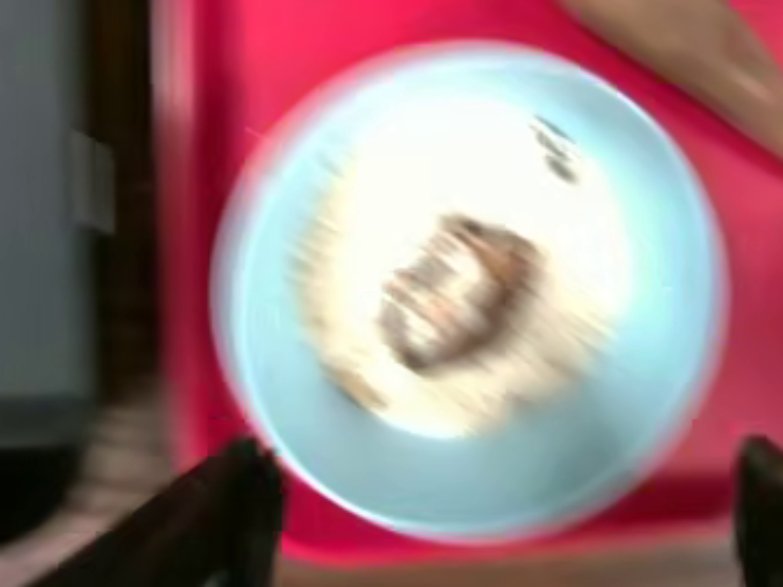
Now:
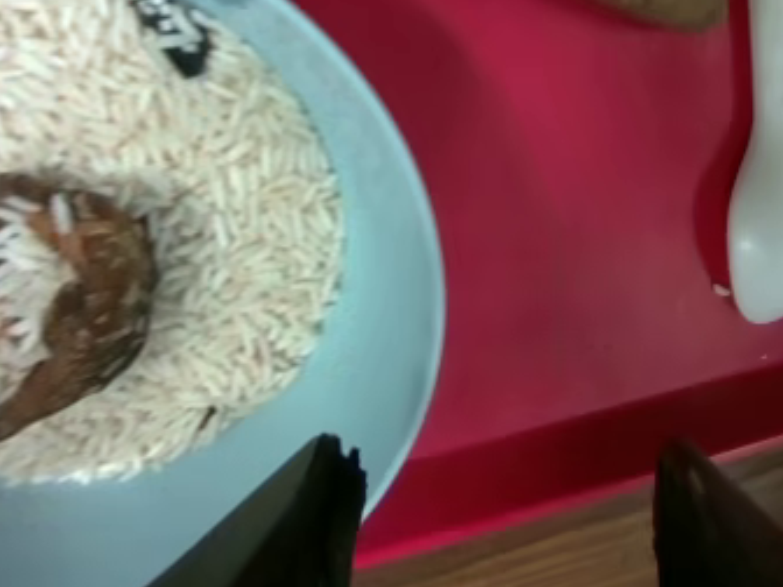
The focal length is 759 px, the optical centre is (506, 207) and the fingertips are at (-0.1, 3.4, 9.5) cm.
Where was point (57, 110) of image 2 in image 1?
[494, 189]
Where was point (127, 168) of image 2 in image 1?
[522, 231]
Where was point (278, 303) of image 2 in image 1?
[582, 334]
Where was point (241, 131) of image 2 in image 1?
[587, 221]
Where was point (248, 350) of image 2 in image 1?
[557, 364]
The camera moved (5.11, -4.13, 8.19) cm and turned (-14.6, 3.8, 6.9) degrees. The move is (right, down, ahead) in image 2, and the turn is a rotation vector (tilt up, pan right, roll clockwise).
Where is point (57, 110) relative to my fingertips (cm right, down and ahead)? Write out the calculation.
Same point in image 1: (494, 189)
Lens distortion: small
With the camera's turn undone = (494, 189) rotated by (14.6, -3.8, -6.9) degrees = (428, -5)
Parallax in x = 428 - 57 = 371 px
Pixels from centre = 428 - 506 = -78 px
Depth = (focal length * move right - pixels from centre * move ahead) / parallax = (759 * 5.11 - (-78) * 8.19) / 371 = (3878.49 - (-638.82)) / 371 = 4517.31 / 371 = 12.2 cm
Right of the camera = (x - centre x) * depth / focal length = (57 - 506) * 12.2 / 759 = -7.2 cm
Down from the camera = (y - centre y) * depth / focal length = (110 - 207) * 12.2 / 759 = -1.6 cm
Offset = (right, down, depth) - fingertips = (-7.2, -1.6, 12.2) - (-0.1, 3.4, 9.5) = (-7.1, -5.0, 2.7) cm
Between the fingers? no
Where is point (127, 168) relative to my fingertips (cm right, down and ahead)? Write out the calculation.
Same point in image 1: (522, 231)
Lens distortion: small
With the camera's turn undone = (522, 231) rotated by (14.6, -3.8, -6.9) degrees = (462, 36)
Parallax in x = 462 - 127 = 335 px
Pixels from centre = 462 - 506 = -44 px
Depth = (focal length * move right - pixels from centre * move ahead) / parallax = (759 * 5.11 - (-44) * 8.19) / 335 = (3878.49 - (-360.36)) / 335 = 4238.85 / 335 = 12.7 cm
Right of the camera = (x - centre x) * depth / focal length = (127 - 506) * 12.7 / 759 = -6.3 cm
Down from the camera = (y - centre y) * depth / focal length = (168 - 207) * 12.7 / 759 = -0.7 cm
Offset = (right, down, depth) - fingertips = (-6.3, -0.7, 12.7) - (-0.1, 3.4, 9.5) = (-6.2, -4.1, 3.2) cm
Between the fingers? no
